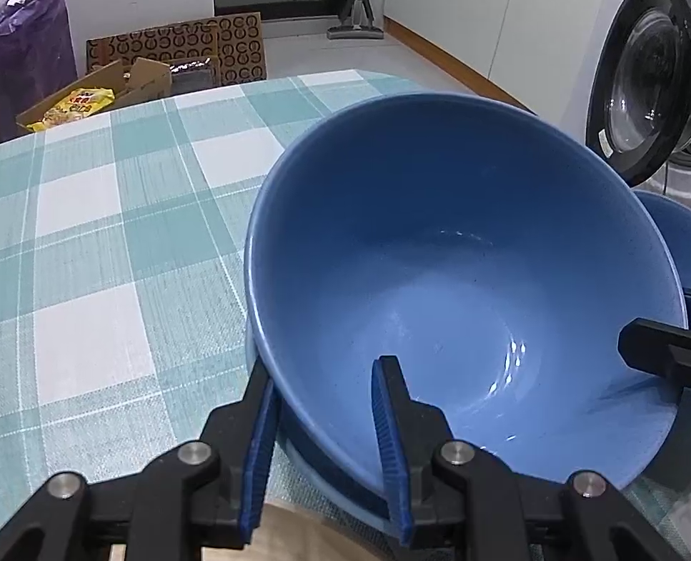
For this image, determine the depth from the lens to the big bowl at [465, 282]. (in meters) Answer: approximately 0.214 m
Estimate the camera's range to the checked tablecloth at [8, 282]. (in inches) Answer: approximately 9.9 in
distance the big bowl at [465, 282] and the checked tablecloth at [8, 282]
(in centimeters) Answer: approximately 30.7 cm
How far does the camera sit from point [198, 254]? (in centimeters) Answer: approximately 28.9 cm
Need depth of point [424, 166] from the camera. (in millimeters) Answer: approximately 193 mm
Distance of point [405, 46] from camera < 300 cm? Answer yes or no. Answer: yes
